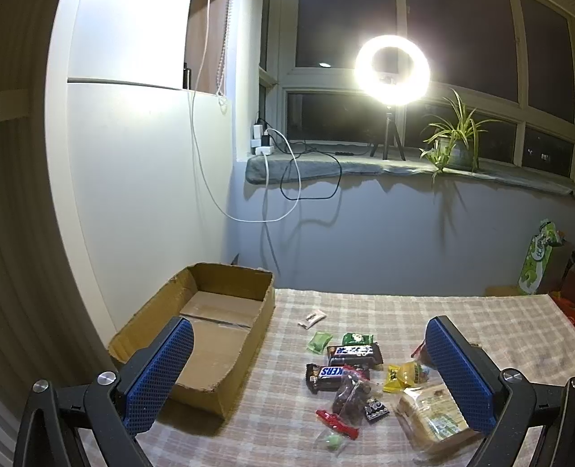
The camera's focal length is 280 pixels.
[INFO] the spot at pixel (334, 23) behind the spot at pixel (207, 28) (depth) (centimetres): 57.7
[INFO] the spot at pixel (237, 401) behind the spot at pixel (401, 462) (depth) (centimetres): 9.2
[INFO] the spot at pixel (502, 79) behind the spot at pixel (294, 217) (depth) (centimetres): 28.2
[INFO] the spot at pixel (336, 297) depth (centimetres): 49.4
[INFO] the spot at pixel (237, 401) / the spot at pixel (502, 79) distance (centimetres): 208.4
